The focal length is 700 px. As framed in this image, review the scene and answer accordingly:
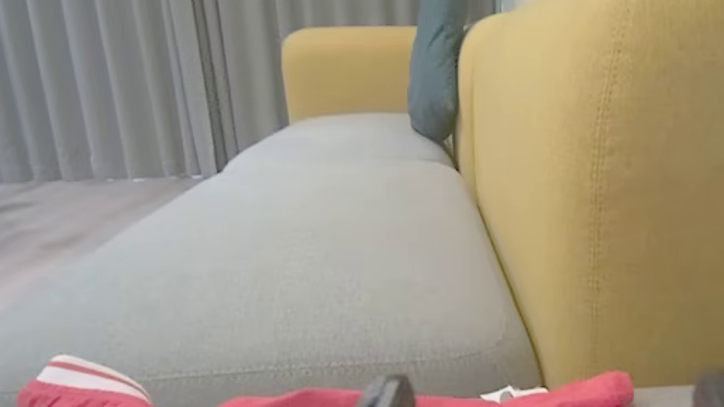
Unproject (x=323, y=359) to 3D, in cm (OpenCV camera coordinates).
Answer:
(-3.5, 13.8, 63.1)

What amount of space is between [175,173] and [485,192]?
9.582 ft

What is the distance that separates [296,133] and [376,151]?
571 mm

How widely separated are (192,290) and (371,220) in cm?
32.2

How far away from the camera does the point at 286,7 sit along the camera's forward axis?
3749mm

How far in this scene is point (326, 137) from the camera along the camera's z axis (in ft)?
6.83

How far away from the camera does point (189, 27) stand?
3775 millimetres

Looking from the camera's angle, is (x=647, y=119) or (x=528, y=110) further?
(x=528, y=110)

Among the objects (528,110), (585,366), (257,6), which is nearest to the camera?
(585,366)

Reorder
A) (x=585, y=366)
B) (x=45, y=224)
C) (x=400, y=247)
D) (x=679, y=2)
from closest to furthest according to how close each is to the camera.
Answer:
(x=679, y=2)
(x=585, y=366)
(x=400, y=247)
(x=45, y=224)

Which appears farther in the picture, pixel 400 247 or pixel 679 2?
pixel 400 247

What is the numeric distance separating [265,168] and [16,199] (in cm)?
234.7

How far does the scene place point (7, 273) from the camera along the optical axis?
7.555 feet

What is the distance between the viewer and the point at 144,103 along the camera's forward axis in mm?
3878

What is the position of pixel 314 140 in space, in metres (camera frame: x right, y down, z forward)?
(-0.116, -0.163, 2.033)

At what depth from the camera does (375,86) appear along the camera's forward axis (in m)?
2.88

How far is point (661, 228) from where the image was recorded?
0.52 m

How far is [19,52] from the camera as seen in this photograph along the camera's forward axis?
12.732 ft

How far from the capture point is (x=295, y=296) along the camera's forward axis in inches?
28.46

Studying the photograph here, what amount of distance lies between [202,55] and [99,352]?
3.27m

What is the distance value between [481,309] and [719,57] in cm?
33.6

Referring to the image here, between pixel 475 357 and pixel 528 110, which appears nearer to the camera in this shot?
pixel 475 357

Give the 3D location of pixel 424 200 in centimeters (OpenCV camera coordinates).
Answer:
(10.3, -0.5, 119.2)
